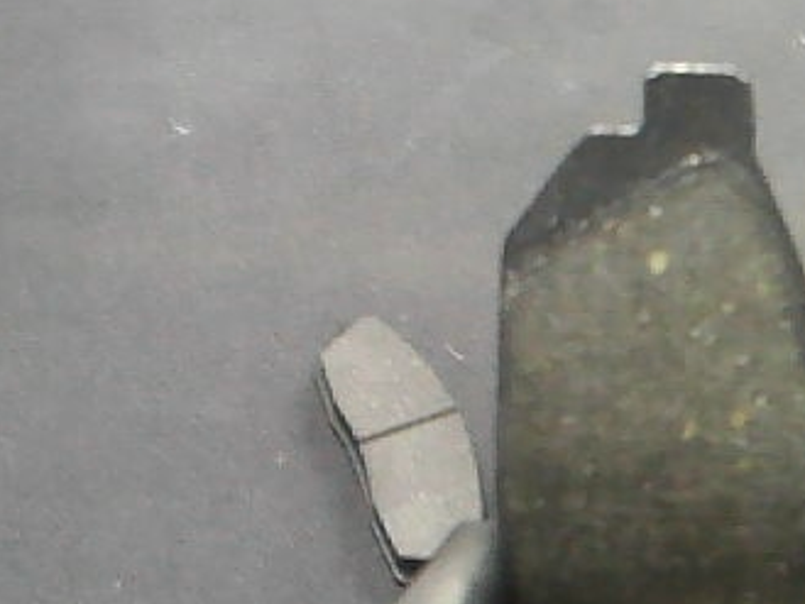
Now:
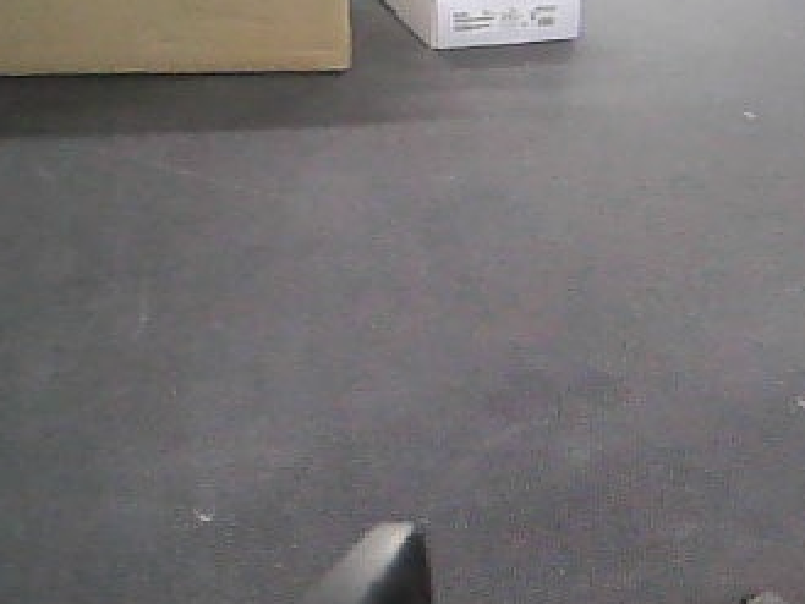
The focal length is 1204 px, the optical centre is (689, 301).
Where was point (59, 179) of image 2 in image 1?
out of view
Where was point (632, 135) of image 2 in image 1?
out of view
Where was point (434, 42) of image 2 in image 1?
out of view
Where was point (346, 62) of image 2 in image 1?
out of view
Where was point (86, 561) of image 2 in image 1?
[66, 168]
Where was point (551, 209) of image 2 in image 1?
out of view
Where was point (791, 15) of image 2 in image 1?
out of view
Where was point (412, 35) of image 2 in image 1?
out of view
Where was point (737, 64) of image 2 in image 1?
out of view
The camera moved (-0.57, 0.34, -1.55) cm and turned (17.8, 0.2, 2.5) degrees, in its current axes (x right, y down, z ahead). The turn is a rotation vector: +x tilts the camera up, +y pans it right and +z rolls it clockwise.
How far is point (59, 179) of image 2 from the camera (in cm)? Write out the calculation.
Same point in image 1: out of view, so can't triangulate
Estimated depth ≈ 76.1 cm
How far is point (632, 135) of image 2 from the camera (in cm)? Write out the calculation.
Same point in image 1: out of view, so can't triangulate
Estimated depth ≈ 91.1 cm
